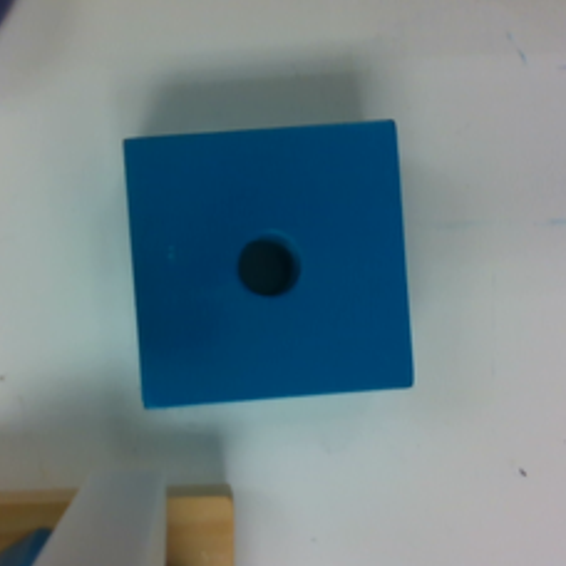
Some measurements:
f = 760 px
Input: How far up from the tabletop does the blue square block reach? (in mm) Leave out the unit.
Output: 30
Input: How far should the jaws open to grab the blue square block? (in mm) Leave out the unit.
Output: 68
